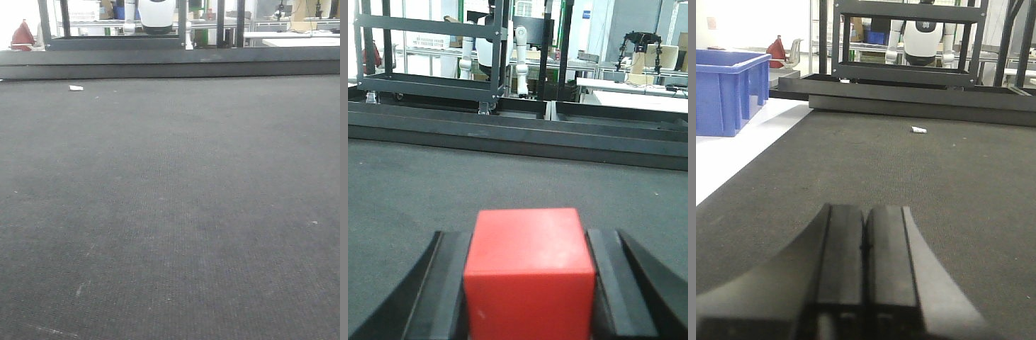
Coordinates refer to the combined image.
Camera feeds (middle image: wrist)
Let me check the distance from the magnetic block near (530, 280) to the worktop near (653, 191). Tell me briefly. Looks like 79.7 cm.
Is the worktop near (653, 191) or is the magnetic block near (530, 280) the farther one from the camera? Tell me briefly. The worktop is further away.
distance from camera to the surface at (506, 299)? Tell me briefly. The camera is 9.1 cm from the surface at (506, 299).
